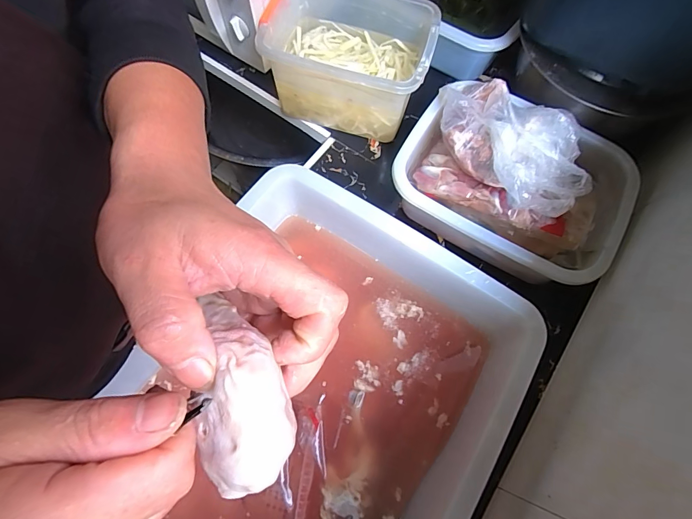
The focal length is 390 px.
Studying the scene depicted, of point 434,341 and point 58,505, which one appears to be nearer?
point 58,505

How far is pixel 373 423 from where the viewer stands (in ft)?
1.458

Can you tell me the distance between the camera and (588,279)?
0.459m

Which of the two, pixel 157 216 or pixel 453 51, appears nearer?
pixel 157 216

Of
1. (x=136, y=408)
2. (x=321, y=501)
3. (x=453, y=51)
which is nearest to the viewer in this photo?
(x=136, y=408)

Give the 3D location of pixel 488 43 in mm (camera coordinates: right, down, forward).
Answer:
(210, -320, 570)

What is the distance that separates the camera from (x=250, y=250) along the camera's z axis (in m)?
0.158

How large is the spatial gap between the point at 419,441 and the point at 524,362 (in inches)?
5.72

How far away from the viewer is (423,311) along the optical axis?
0.489 meters

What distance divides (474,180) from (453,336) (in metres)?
0.207

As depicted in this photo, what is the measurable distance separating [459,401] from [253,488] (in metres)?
0.359

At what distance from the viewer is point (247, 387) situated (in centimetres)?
14.5

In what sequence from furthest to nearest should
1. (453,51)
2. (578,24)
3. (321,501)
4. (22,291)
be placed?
1. (453,51)
2. (578,24)
3. (321,501)
4. (22,291)

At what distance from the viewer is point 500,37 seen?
56.2 cm

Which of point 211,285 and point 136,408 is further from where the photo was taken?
point 211,285

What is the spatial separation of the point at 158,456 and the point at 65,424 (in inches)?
1.29

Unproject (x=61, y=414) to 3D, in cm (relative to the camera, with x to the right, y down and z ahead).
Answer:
(-9.8, 5.4, 13.4)

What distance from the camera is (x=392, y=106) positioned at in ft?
1.857

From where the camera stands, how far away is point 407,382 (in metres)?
0.459

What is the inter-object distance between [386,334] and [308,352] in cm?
33.2

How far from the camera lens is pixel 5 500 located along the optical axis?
0.113 metres

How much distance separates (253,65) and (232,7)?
0.105m

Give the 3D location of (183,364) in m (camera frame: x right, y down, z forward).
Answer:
(-0.060, 0.039, 0.144)
